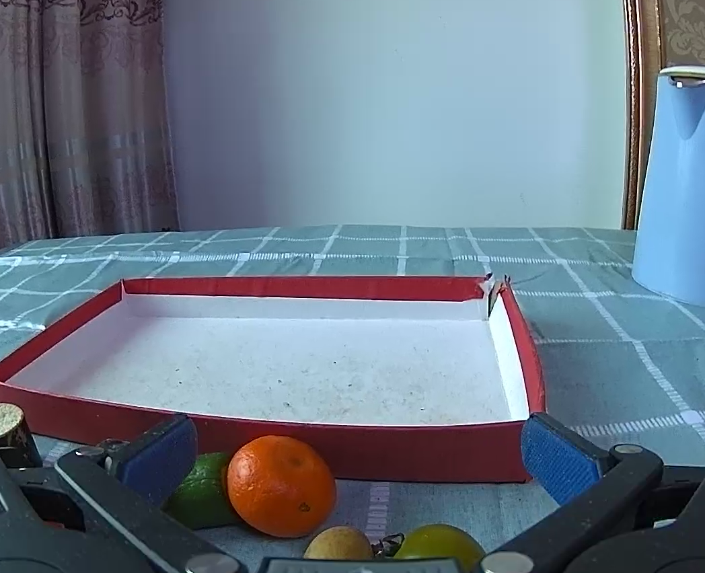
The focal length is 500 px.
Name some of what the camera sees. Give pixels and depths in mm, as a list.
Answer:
- blue kettle (699,194): 390 mm
- red box (400,456): 213 mm
- orange (280,484): 181 mm

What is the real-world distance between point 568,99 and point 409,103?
0.38 meters

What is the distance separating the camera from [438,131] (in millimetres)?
1137

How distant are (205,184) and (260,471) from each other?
1.35 metres

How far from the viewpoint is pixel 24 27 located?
0.85 m

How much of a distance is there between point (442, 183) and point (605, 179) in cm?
38.9

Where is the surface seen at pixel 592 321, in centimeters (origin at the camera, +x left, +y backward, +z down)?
(-19.8, -38.2, 2.8)

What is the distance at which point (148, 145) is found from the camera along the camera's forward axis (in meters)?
1.38

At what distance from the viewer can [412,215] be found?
1225 millimetres

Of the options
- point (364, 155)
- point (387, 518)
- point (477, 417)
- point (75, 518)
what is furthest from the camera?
point (364, 155)

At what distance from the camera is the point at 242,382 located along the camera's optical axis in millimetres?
312

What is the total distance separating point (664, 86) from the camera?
405 millimetres

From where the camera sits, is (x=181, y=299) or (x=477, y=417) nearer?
(x=477, y=417)

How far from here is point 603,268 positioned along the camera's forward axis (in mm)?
517

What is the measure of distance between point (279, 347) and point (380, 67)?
0.97 meters

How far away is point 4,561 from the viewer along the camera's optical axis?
4.7cm

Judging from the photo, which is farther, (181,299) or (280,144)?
(280,144)

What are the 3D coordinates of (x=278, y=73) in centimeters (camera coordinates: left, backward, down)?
(19.5, -123.0, -56.0)
